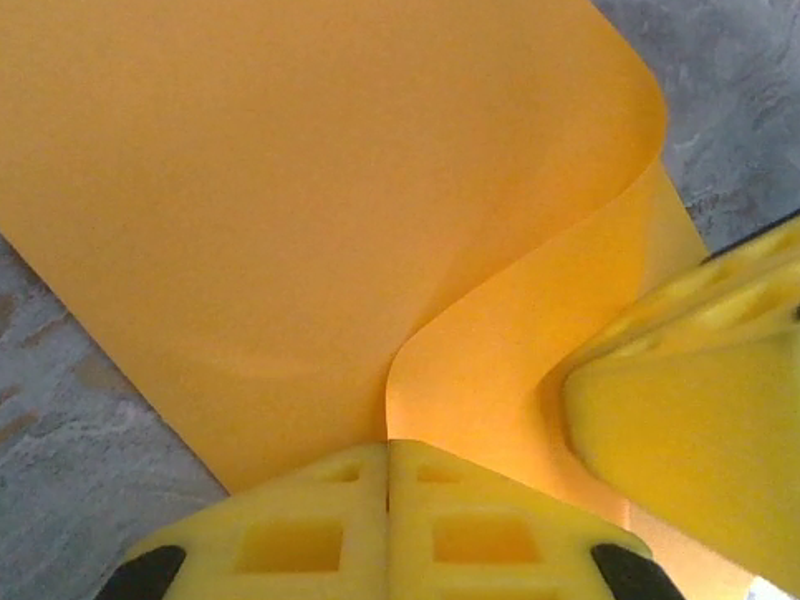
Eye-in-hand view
Prompt: How far ahead of the fingertips, along the gripper's axis, is the paper sheet seen at (269, 91) (centimetres)? A rough figure will do. Number only.
Response: 2

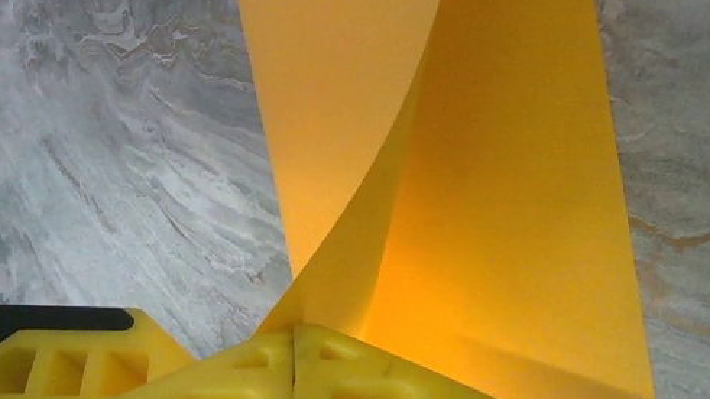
Prompt: How far ahead of the fingertips, along the gripper's axis, is the paper sheet seen at (438, 130) (centimetres)? A rough figure will do. Number only.
Response: 4

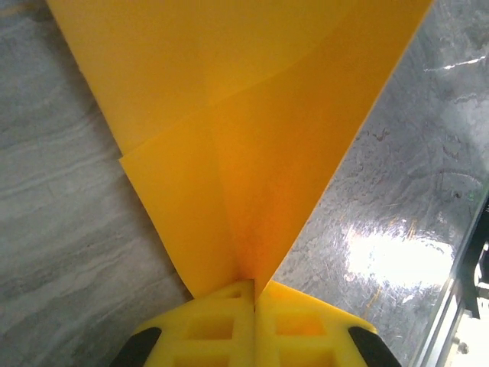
Prompt: How far ahead of the fingertips, along the gripper's axis, is the orange-yellow paper seen at (234, 103) (centimetres)? A rough figure will do. Number only.
Response: 2

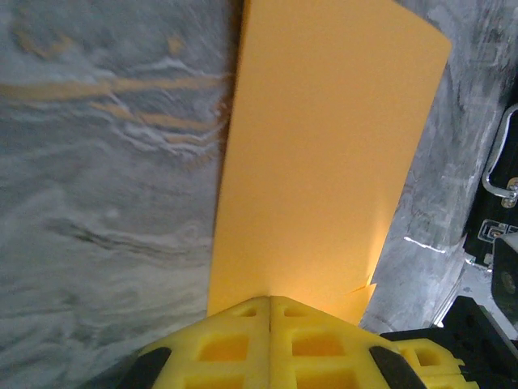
Prompt: How far ahead of the fingertips, along the gripper's axis, is the paper seen at (338, 77) (centimetres)? A rough figure will do. Number only.
Response: 2

